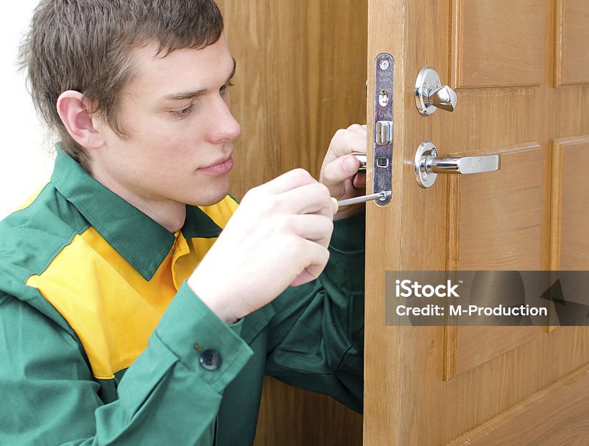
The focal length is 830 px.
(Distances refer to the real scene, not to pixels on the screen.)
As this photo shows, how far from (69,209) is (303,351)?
452mm

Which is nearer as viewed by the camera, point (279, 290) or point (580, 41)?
point (279, 290)

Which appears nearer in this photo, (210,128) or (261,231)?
(261,231)

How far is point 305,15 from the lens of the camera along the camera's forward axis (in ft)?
5.59

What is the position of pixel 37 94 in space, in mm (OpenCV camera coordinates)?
(-358, -179, 1163)

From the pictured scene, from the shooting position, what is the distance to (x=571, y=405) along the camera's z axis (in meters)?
1.44

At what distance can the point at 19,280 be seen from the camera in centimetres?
97

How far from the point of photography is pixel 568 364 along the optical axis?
1440 millimetres

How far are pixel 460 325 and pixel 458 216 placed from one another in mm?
153

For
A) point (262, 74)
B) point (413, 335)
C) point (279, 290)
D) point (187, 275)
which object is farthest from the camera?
point (262, 74)

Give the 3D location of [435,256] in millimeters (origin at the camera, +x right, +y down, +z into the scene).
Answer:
(181, 43, 1064)

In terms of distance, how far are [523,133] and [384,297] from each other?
1.32ft

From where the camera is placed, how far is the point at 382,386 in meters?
1.02

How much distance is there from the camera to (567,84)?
1.35 metres

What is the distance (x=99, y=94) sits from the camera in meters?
1.07

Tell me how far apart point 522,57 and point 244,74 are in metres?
0.60

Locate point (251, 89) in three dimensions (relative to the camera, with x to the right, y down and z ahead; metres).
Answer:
(-0.08, -0.27, 1.64)

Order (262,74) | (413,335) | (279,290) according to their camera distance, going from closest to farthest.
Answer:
(279,290) < (413,335) < (262,74)

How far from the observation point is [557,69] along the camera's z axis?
1312 mm

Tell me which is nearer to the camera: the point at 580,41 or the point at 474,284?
the point at 474,284

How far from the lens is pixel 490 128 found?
1154 mm

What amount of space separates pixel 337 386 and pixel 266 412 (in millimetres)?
457

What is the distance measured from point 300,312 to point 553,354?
0.43 m
